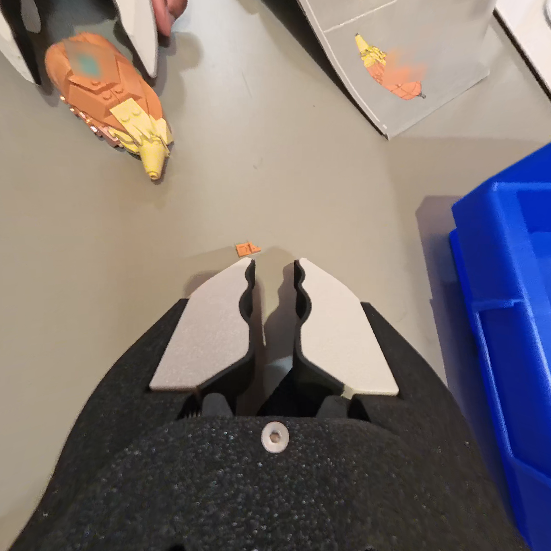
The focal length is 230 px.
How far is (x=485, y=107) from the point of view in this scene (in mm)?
201

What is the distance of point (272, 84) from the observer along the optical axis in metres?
0.187

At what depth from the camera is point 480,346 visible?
12.6cm

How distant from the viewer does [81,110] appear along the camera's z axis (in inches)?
5.70

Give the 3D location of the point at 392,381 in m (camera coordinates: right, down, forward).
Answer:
(0.033, 0.030, 0.066)

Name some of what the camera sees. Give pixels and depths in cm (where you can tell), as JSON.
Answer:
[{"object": "instruction booklet", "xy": [402, 59]}, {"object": "blue bin", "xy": [507, 298], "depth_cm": 11.4}]

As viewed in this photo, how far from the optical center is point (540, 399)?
102mm

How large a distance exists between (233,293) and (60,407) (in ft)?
0.397

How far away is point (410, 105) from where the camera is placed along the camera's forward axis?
0.192m

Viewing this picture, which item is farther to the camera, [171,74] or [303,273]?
[171,74]

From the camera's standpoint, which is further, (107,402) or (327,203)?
(327,203)

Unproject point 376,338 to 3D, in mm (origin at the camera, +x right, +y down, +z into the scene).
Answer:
(35, 22, 79)

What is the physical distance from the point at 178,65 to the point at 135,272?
16.9cm

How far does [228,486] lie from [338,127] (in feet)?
0.717

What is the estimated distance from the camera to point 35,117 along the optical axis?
16.3cm

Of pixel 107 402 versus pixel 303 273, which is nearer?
pixel 107 402

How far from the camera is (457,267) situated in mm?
161

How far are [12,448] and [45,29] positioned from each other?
289 mm
